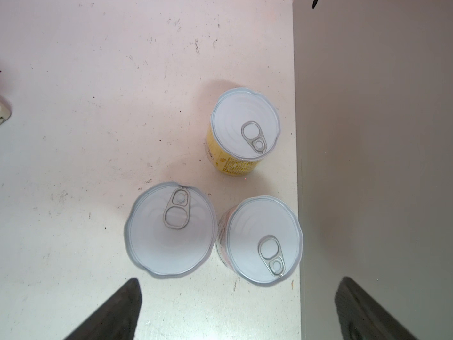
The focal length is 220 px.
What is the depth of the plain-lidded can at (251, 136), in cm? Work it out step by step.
Real span ≈ 6.9 cm
Edges: (210, 121), (275, 145)
Apparent span = √((275 − 210)² + (145 − 121)²) = 69 px
Distance = focal length × real span ÷ apparent span = 220 × 6.9 ÷ 69 = 22.0 cm
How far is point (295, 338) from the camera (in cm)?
23.8
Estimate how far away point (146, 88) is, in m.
0.268
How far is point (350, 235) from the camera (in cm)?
18.7
